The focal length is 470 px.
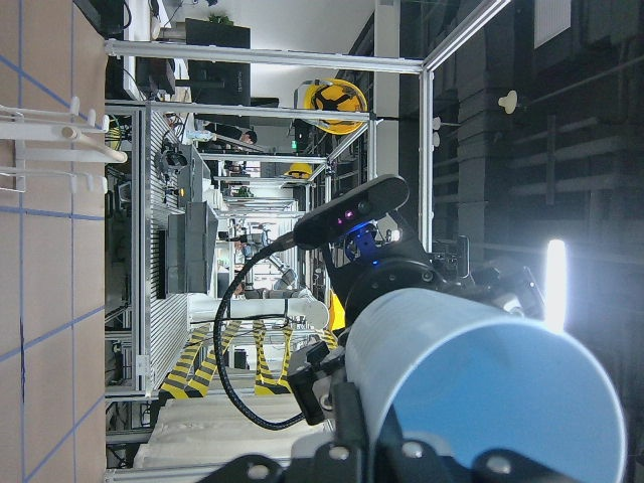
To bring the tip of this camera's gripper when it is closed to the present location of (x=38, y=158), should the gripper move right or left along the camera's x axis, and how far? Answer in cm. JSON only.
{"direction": "left", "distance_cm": 51.2}

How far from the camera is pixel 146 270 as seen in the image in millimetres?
1835

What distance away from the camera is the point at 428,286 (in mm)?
289

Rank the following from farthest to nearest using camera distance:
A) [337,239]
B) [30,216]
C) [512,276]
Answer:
[30,216] → [337,239] → [512,276]

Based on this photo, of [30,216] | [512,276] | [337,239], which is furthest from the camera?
[30,216]

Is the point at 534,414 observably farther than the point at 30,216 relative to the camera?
No

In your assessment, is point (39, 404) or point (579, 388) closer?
point (579, 388)

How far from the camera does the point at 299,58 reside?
1.335 m

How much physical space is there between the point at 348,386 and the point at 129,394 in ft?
6.237

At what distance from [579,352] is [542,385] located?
0.023 meters

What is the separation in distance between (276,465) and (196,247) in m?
1.990

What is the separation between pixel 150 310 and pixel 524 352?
186.2 cm

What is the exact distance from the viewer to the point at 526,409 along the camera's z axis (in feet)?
0.576

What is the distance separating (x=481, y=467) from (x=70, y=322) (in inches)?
43.93

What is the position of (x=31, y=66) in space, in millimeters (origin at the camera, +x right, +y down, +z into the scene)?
(-529, -319, 839)

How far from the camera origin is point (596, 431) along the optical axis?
15.1cm

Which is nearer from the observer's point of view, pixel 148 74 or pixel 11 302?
pixel 11 302

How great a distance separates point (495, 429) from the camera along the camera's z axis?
0.606ft

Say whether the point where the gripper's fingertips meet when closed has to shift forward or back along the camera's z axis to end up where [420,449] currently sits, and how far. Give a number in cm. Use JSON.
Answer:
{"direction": "back", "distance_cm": 4.7}

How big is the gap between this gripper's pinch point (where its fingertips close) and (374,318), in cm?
4.2

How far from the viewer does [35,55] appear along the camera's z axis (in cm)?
85.2

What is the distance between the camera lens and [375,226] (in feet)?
1.051

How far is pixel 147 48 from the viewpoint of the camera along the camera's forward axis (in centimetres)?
126.6

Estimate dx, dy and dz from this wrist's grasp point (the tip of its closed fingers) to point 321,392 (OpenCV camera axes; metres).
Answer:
(-0.014, 0.010, 0.051)

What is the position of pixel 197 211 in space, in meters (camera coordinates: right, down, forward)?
(-0.554, -0.138, 2.033)

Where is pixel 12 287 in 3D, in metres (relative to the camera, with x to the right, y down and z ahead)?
(-0.523, 0.073, 0.779)

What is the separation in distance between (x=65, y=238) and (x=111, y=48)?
1.856 ft
